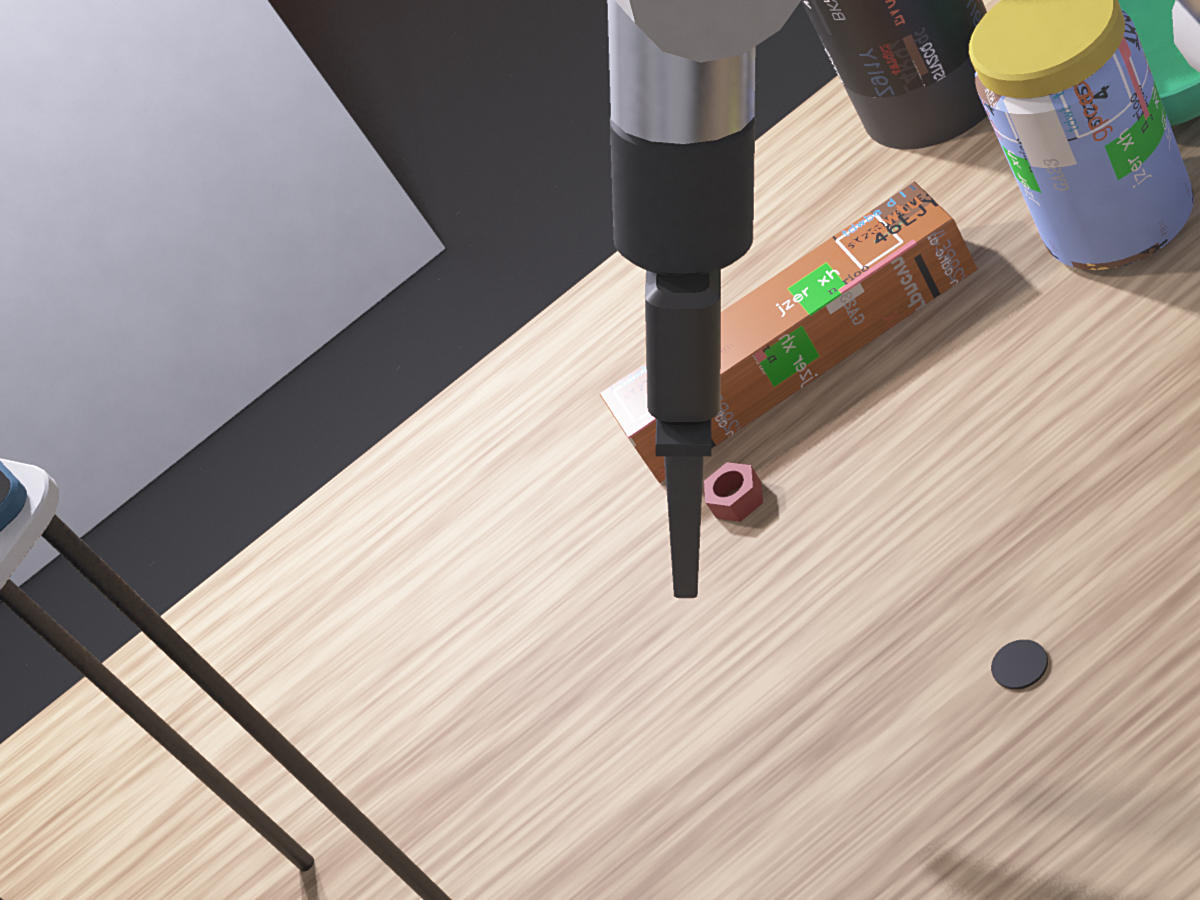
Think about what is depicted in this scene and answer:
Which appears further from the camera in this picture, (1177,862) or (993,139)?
(993,139)

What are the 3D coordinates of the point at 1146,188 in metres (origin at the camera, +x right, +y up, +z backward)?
(0.260, 0.124, -0.961)

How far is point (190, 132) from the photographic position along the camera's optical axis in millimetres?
2152

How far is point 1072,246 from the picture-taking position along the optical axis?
0.99m

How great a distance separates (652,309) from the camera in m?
0.74

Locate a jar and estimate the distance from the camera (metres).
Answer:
[1082,128], 0.929 metres

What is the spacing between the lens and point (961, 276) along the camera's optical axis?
3.416ft

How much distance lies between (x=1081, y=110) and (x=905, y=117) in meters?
0.20

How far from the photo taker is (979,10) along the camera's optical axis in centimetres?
109.4

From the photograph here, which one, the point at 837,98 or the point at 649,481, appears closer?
the point at 649,481

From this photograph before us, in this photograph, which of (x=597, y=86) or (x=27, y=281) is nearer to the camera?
(x=27, y=281)

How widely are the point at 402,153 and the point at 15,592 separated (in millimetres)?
1766

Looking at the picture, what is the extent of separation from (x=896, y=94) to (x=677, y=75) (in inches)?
16.84

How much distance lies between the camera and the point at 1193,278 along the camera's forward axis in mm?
972

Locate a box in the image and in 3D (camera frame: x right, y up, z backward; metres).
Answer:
(816, 314), at (0.110, 0.069, -1.022)

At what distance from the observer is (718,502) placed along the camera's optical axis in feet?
3.29

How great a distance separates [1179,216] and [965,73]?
0.17 m

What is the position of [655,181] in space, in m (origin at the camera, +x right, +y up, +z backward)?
(0.020, 0.096, -0.724)

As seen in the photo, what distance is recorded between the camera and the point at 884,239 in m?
1.03
